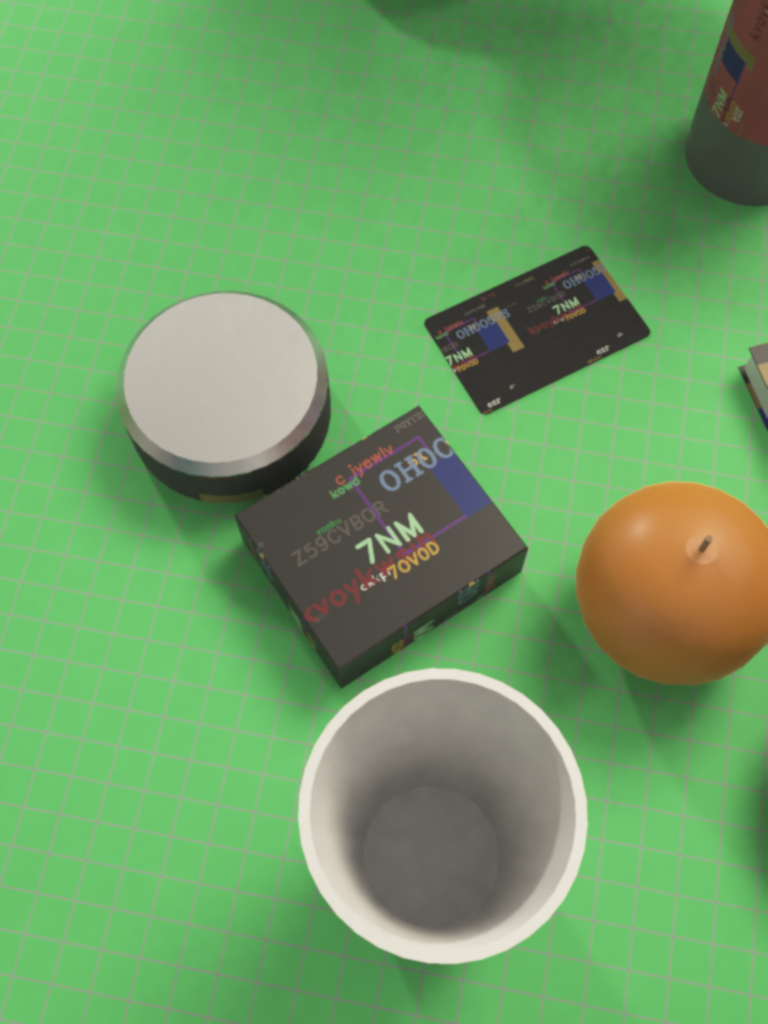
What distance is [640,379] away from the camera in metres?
0.49

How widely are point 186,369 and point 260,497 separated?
0.06 m

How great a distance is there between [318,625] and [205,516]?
0.08m

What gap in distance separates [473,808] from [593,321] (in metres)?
0.22

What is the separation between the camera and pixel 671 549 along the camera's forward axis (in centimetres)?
39.2

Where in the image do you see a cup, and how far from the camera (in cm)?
(442, 816), 42.0 cm

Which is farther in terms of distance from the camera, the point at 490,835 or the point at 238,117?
the point at 238,117

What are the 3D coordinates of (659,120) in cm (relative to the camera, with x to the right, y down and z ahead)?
(13.2, -18.7, 55.0)

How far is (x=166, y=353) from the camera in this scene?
0.46m

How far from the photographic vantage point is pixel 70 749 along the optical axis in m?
0.43

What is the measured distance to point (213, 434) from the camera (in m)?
0.45

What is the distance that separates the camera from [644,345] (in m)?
0.50

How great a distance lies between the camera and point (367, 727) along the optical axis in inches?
13.47

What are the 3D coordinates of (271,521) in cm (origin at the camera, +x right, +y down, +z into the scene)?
(-4.3, 0.4, 44.0)

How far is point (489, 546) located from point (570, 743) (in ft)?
0.26

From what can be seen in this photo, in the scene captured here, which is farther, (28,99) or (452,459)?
(28,99)

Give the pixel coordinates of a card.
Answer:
(536,329)

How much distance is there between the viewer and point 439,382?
495 millimetres
